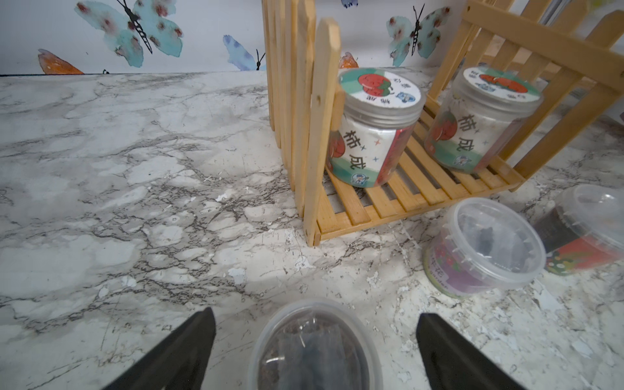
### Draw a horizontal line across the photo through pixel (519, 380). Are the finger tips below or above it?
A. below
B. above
B

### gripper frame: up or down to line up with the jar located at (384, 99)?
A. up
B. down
A

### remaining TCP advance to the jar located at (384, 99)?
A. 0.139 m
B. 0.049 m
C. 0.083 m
A

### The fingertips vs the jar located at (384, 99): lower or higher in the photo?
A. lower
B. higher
A

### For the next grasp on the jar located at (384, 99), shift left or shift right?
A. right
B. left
A

